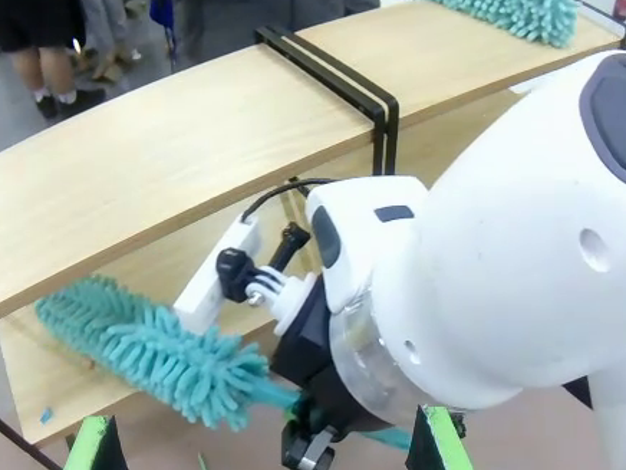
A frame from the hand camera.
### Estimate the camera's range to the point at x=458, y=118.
72.9 cm

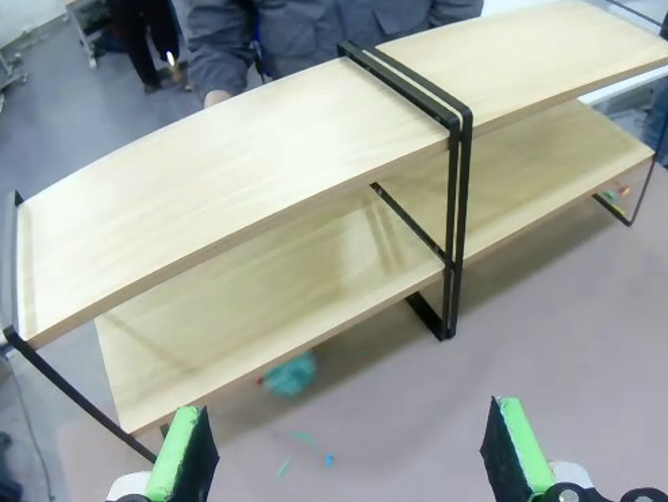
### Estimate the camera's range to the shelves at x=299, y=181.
40.0 cm

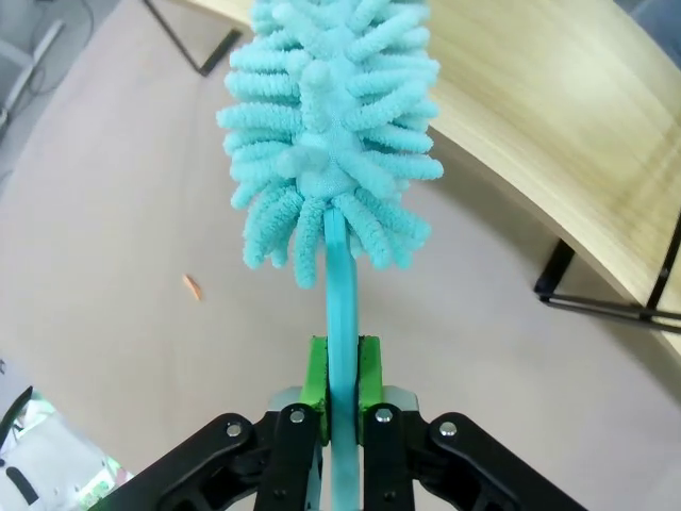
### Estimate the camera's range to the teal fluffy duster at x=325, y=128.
10.2 cm

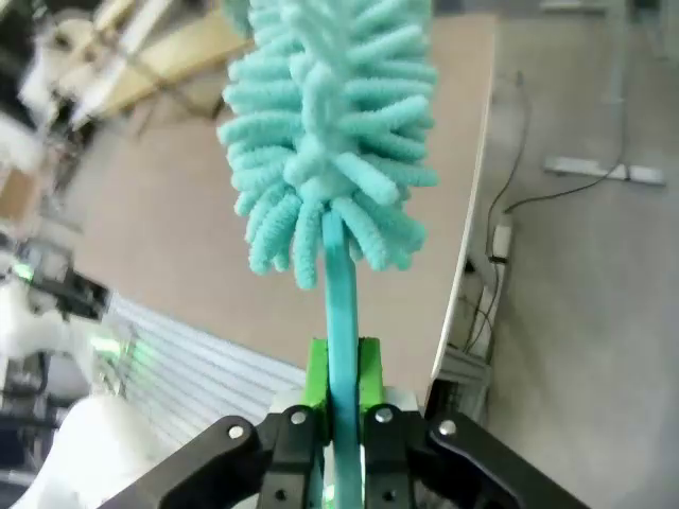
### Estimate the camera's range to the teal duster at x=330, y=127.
10.1 cm

